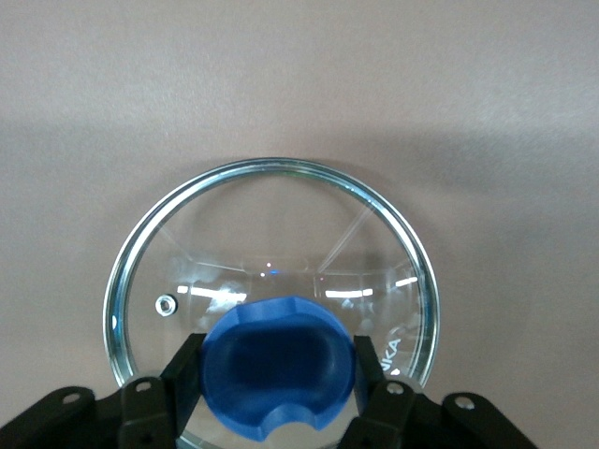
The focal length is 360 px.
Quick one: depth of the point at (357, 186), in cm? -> Close to 19.3 cm.
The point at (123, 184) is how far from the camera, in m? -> I'd say 0.218 m.
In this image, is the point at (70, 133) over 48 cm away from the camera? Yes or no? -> No.
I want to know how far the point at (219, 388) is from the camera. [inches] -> Roughly 5.4 in.
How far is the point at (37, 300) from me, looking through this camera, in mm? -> It's roughly 238 mm from the lens.
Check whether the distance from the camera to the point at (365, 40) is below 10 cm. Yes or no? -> No.
